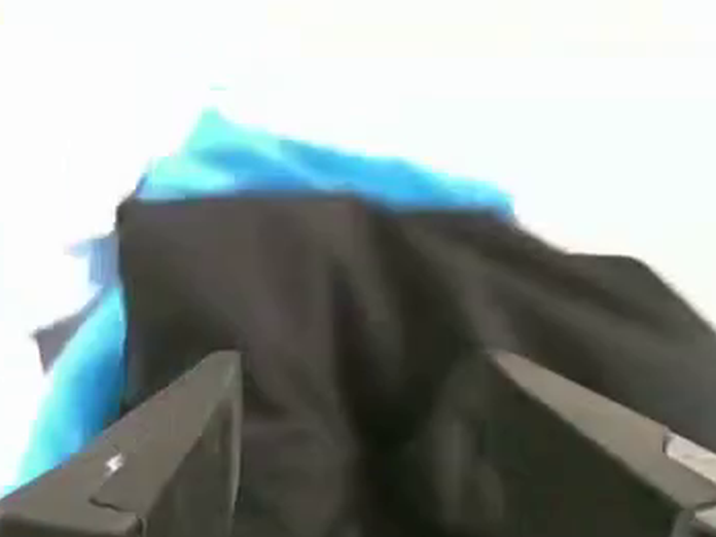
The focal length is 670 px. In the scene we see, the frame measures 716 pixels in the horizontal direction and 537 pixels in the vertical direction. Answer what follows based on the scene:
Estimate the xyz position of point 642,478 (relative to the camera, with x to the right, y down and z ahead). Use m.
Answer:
(0.028, 0.021, 0.069)

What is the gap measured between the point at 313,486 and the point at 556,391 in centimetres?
8.7

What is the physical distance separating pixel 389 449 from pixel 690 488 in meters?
0.114

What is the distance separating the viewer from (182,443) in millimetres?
73

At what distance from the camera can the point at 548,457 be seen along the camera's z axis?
86 millimetres

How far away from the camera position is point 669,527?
6.4 centimetres

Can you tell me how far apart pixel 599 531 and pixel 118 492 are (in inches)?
2.03

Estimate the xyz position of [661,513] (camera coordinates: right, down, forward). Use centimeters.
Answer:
(2.8, 2.3, 6.5)

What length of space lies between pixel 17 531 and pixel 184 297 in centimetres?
12.2

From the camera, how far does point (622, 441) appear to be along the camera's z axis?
7.7 centimetres

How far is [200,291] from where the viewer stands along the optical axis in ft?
0.523

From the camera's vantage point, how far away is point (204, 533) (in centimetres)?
8.1

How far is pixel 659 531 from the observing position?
0.066m

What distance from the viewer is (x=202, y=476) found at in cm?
7.9
